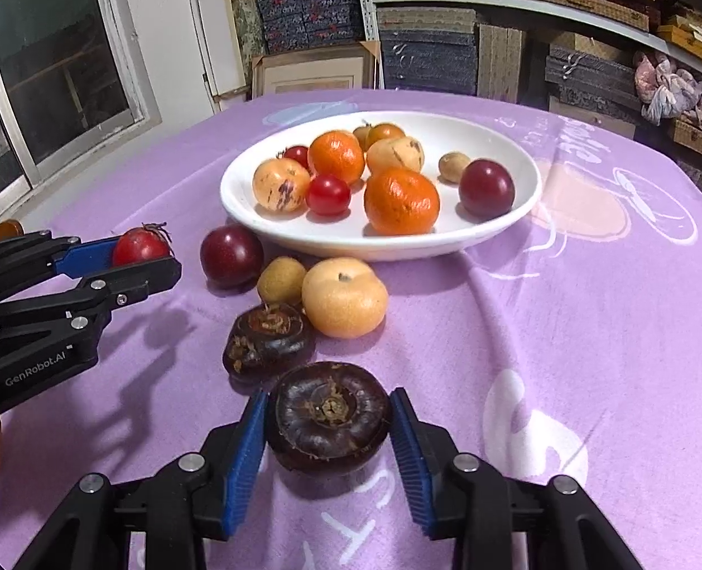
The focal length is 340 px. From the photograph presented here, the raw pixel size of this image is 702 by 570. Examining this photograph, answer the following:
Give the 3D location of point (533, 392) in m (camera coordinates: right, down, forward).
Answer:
(0.083, 0.046, 0.133)

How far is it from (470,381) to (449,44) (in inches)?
54.56

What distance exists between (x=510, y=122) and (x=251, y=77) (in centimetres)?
148.4

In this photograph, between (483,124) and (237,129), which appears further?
(237,129)

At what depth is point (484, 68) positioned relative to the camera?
106.5 centimetres

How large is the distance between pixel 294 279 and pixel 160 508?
0.142 meters

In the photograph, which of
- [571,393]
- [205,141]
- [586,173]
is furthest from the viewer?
[205,141]

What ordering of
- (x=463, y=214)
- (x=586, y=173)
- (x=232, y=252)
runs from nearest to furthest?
(x=232, y=252)
(x=463, y=214)
(x=586, y=173)

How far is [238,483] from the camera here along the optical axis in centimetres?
7.0

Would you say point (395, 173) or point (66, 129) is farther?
point (66, 129)

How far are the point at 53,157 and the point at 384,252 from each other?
1468 mm

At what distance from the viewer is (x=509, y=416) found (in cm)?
12.4

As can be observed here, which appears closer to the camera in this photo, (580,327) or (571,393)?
(571,393)

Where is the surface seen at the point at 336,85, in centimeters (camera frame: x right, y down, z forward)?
(-4.9, -85.6, 128.9)

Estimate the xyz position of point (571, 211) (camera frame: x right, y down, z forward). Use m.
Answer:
(0.196, -0.069, 0.255)

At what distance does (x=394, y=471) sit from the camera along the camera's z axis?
124mm

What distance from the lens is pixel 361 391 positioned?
112 mm

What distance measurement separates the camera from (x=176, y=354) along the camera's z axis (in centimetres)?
18.0

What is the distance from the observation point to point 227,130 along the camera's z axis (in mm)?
529

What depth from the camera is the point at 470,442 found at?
130 mm

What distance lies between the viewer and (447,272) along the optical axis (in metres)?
0.207

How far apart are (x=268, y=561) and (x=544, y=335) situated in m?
0.173
